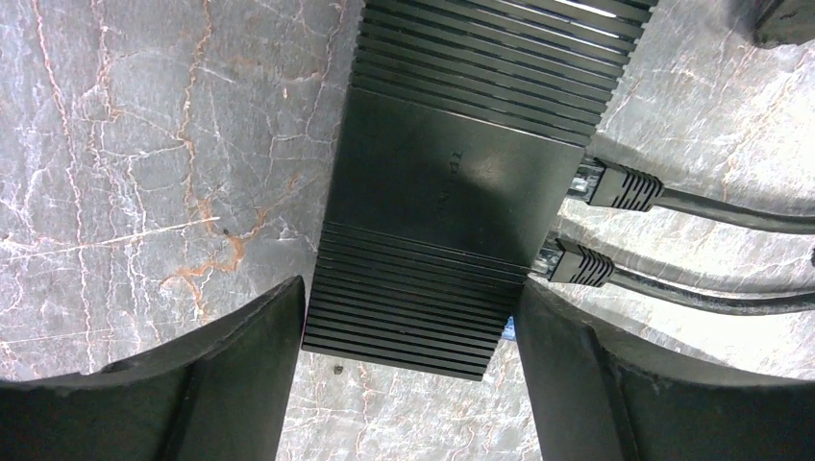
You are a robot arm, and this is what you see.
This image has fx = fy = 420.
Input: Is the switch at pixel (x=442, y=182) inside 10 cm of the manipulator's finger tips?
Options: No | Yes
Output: Yes
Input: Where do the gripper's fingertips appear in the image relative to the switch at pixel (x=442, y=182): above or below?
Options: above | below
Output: below
